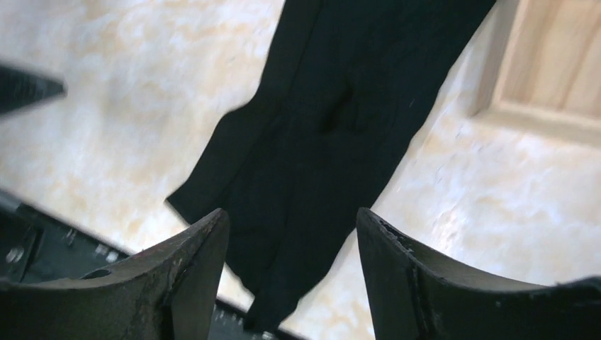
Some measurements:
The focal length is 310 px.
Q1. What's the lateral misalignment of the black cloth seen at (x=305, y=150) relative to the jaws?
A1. 1 centimetre to the right

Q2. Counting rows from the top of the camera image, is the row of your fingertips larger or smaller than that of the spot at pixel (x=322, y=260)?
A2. smaller

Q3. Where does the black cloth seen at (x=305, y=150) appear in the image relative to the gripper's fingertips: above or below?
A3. above

